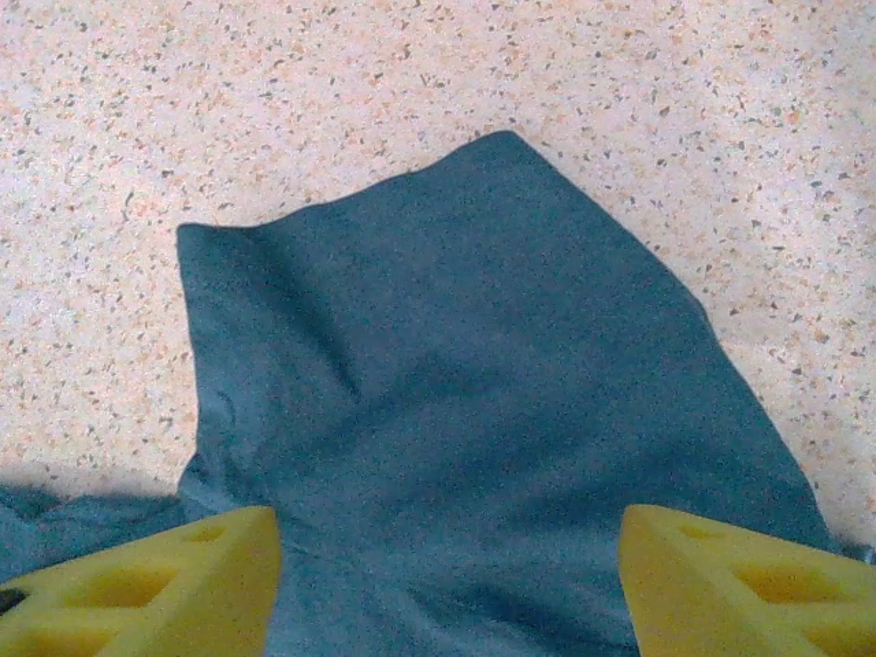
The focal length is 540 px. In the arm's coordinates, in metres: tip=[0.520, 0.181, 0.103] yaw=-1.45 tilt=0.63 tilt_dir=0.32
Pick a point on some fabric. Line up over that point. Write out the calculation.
Fabric: pixel (452, 368)
Going straight down, the gripper lands at: (484, 478)
Offset right in the picture: about -0.010 m
Offset up in the picture: about 0.036 m
Picture right, in the arm's axes = (cos(yaw), sin(yaw)) = (cos(-1.45), sin(-1.45)) = (0.121, -0.993)
Picture up, in the arm's axes = (-sin(yaw), cos(yaw)) = (0.993, 0.121)
Move = offset right * picture right + offset up * picture up = -0.010 * (0.121, -0.993) + 0.036 * (0.993, 0.121) = (0.035, 0.014) m
Target = tip + move = (0.520, 0.181) + (0.035, 0.014) = (0.555, 0.195) m
Length of the move = sqrt(0.035^2 + 0.014^2) = 0.038 m
Lined up before moving (within 0.02 m)? 0.038 >= 0.02, so no
